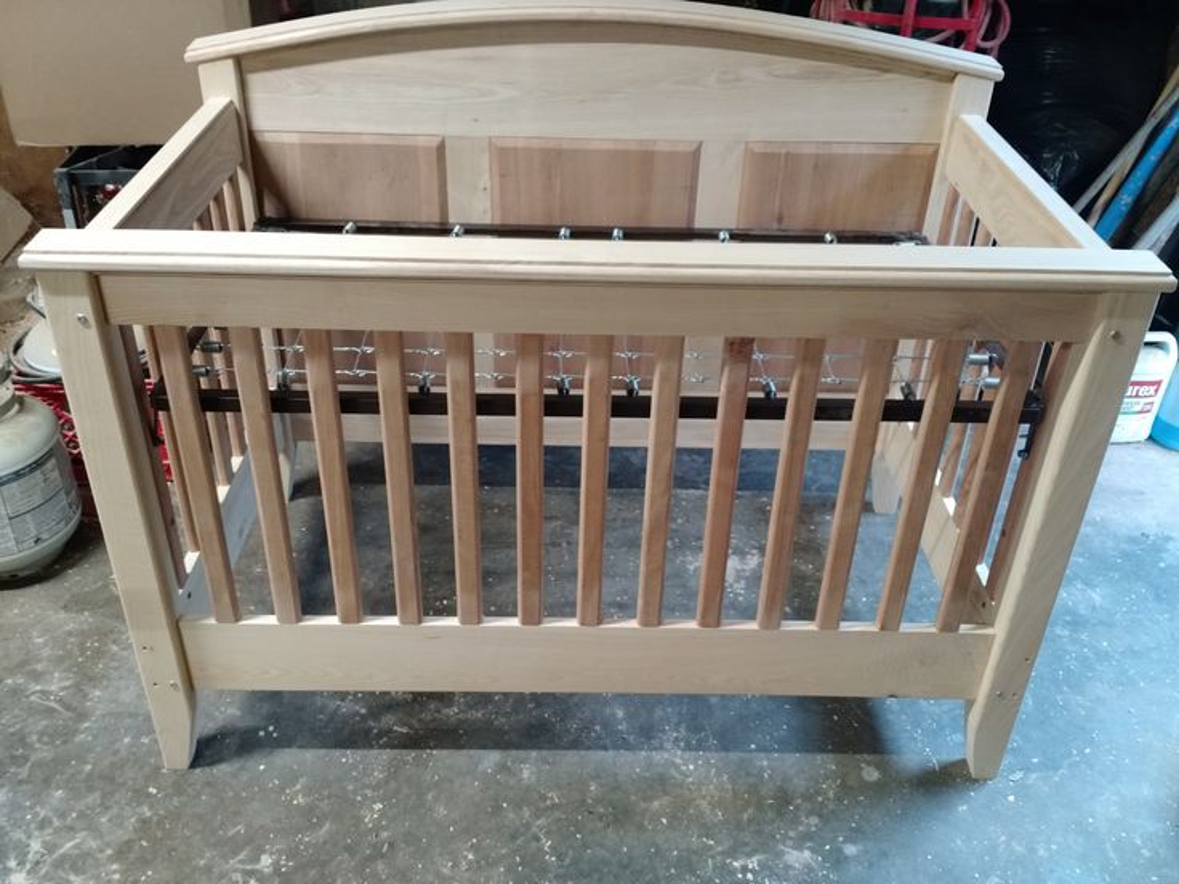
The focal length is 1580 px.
How far from the camera would you say the crib bottom rail at pixel <583, 660> is? No need to be exact. Tell me briefly.
Answer:
2.6 meters.
Taking 2 meters as the threshold, is the plastic container at pixel <1146, 386> beyond it from the camera? (Y/N)
Answer:
Y.
Tell me the distance from the viewpoint to the crib corner post at pixel <124, 497>. No need to be exact. Answer in a sentence.
Answer:
It's about 2.4 meters away.
